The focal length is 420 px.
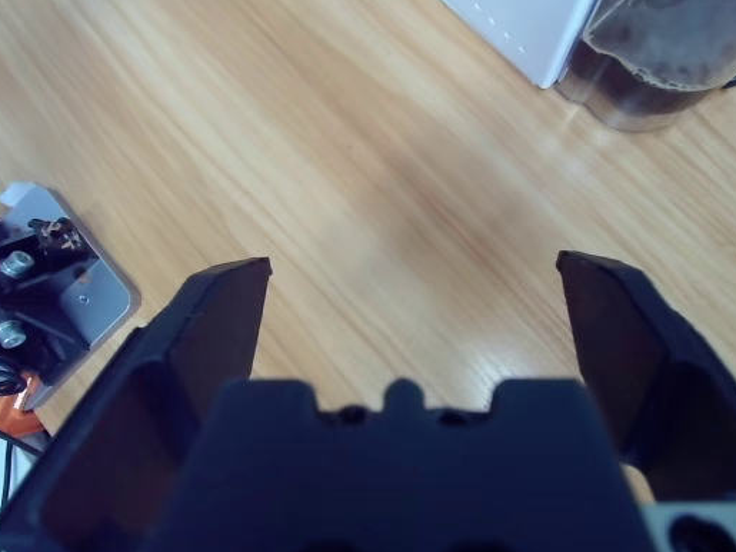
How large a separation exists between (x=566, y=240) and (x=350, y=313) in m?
0.135

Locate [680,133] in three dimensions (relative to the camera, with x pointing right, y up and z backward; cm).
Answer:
(18.0, 8.2, -23.1)

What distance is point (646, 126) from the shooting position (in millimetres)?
227

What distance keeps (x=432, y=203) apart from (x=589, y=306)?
16.2 centimetres

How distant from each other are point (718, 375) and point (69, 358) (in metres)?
0.324

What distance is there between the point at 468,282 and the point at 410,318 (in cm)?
4.0

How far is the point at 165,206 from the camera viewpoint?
0.938 ft

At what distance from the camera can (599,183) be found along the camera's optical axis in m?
0.237

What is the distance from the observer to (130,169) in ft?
0.958

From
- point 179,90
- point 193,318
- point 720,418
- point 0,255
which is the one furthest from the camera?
point 179,90

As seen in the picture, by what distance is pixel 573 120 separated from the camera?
24.2cm

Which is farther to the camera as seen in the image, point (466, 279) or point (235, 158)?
point (235, 158)

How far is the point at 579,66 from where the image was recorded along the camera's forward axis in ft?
0.703

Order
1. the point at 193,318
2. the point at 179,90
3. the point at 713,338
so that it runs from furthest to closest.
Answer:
1. the point at 179,90
2. the point at 713,338
3. the point at 193,318

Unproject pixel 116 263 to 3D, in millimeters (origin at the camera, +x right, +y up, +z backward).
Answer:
(-163, 8, -289)

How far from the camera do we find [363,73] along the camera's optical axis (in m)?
0.268

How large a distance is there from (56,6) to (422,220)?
30.3 centimetres

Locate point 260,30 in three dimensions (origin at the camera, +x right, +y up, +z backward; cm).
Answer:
(-6.9, 15.9, -28.2)

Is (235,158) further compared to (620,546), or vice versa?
(235,158)

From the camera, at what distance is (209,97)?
0.285 m

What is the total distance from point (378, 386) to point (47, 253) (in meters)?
0.211

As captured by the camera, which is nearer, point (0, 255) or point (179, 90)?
point (0, 255)

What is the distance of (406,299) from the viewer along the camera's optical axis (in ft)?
0.834
